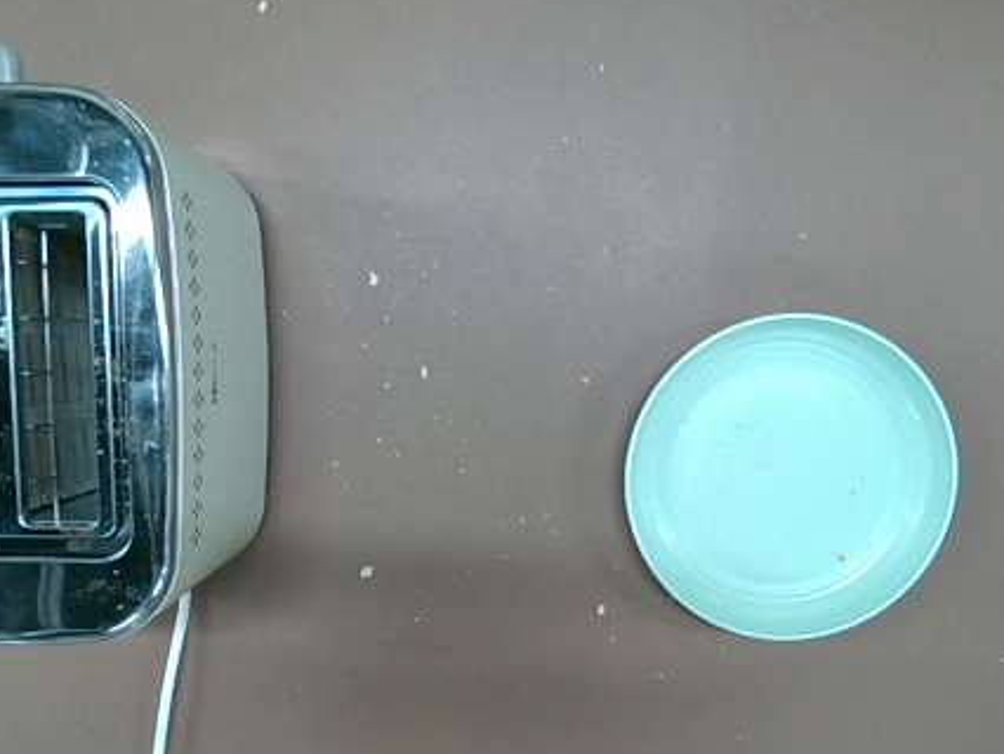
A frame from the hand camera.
What is the distance between the camera and the toaster?
Answer:
38.8 cm
How far is the blue plate from where the picture was taken?
Answer:
56.0 cm
Is the breadth of the blue plate smaller than 10 cm?
Answer:
no
